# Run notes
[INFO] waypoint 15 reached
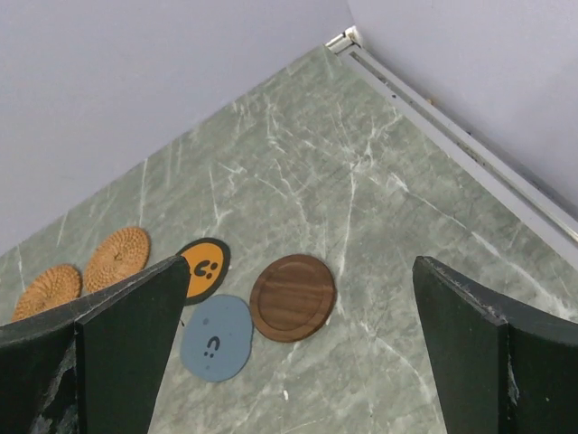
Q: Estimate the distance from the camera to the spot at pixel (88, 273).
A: 534 mm or so.
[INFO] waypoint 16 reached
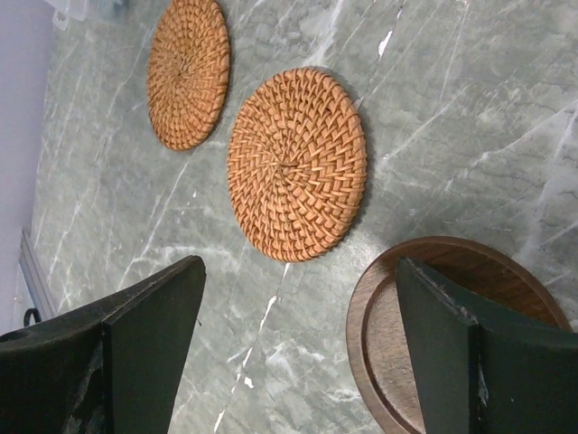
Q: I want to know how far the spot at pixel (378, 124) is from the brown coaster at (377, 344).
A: They're about 94 mm apart.
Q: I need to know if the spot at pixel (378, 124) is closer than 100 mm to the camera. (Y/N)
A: N
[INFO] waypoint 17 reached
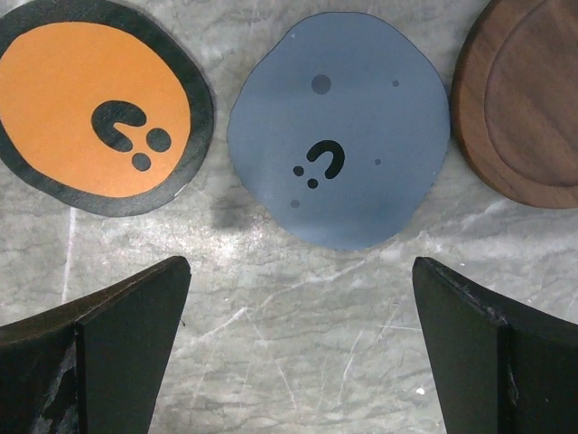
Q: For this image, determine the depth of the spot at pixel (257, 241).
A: It's 172 mm away.
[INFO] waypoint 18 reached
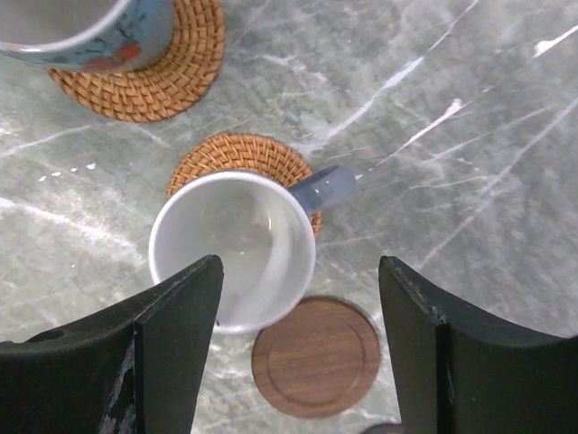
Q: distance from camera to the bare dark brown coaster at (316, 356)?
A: Its depth is about 272 mm.
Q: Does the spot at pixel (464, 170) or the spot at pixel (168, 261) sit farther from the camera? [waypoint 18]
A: Probably the spot at pixel (464, 170).
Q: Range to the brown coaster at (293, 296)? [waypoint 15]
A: Approximately 386 mm.
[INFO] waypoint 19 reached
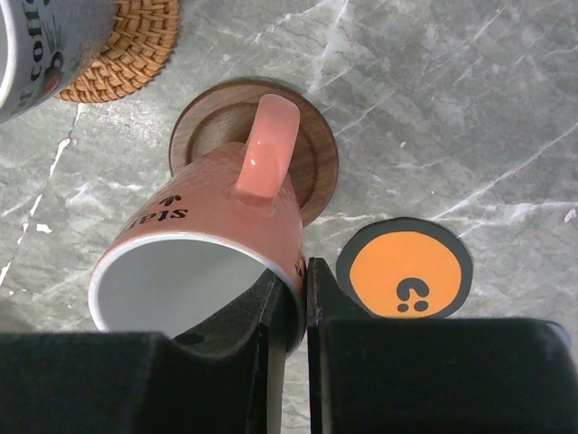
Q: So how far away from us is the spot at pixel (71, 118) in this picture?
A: Looks like 210 mm.
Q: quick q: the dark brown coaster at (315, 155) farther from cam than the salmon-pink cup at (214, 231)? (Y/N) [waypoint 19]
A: Y
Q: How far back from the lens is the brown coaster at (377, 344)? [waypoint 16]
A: Around 165 mm.
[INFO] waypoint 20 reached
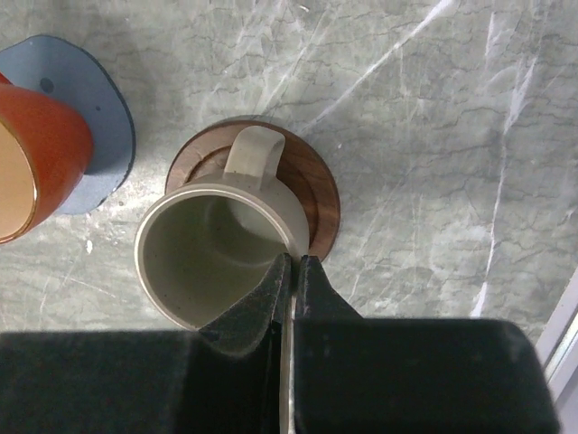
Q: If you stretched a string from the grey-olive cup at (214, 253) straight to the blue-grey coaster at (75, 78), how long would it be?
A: That's roughly 107 mm.
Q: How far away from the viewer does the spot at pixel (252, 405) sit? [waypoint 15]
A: 352 mm or so.
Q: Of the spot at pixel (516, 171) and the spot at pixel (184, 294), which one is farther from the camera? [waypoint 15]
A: It would be the spot at pixel (516, 171).
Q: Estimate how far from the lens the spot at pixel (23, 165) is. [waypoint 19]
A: Estimated at 224 mm.
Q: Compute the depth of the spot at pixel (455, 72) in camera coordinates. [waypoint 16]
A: Approximately 140 mm.
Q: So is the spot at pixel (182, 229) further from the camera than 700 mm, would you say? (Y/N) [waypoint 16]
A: N
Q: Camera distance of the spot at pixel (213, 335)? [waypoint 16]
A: That's 267 mm.
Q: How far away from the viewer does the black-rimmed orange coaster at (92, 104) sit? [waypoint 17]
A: The camera is 153 mm from the black-rimmed orange coaster at (92, 104).
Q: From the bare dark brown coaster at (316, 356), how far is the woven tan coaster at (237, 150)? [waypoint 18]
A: It comes to 149 mm.
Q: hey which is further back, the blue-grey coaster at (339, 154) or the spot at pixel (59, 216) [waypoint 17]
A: That's the spot at pixel (59, 216).
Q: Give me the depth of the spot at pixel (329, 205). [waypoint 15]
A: The spot at pixel (329, 205) sits about 432 mm away.
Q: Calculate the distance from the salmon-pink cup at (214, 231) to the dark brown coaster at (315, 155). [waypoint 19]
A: Looks like 109 mm.
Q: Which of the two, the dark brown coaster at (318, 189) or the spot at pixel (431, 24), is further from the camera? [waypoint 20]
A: The dark brown coaster at (318, 189).
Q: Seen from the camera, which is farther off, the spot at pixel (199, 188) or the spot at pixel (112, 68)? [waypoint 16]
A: The spot at pixel (112, 68) is further.
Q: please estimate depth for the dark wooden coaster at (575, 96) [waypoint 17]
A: 131 mm from the camera.
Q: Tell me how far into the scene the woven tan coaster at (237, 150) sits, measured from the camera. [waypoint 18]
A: Approximately 248 mm.
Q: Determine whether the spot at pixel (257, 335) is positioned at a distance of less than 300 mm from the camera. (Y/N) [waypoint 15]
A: N
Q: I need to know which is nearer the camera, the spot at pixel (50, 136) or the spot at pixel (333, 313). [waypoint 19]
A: Closer: the spot at pixel (333, 313)
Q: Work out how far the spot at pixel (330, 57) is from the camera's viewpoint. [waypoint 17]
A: 138 mm, roughly.
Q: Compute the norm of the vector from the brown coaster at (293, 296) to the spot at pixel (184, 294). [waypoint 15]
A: Close to 246 mm.
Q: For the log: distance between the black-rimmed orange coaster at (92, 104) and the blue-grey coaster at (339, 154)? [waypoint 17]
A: Estimated: 96 mm.
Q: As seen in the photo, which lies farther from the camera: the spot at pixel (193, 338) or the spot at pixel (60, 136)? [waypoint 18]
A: I'd go with the spot at pixel (60, 136).
